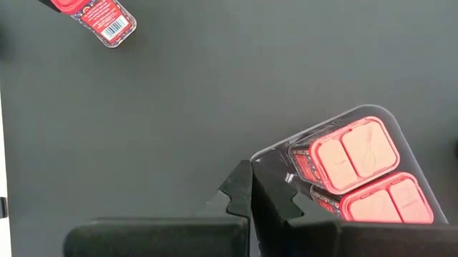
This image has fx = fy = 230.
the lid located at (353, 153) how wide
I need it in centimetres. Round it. Looks like 7 cm.
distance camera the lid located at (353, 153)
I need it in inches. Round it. Estimated at 7 in.
